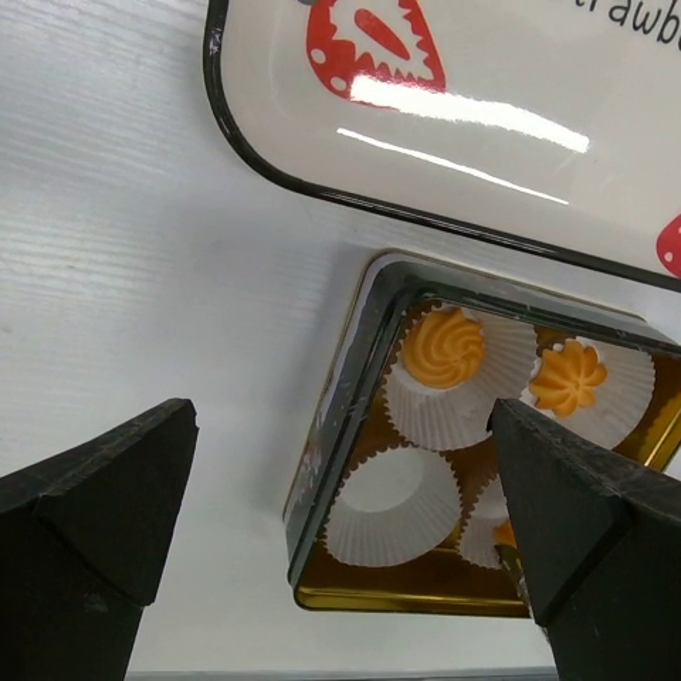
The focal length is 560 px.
In image terms, is the white strawberry-printed tray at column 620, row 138 left of the end effector? True or false?
False.
How far ahead of your fingertips is the white strawberry-printed tray, counting only the way the gripper faces?
~14.9 centimetres.
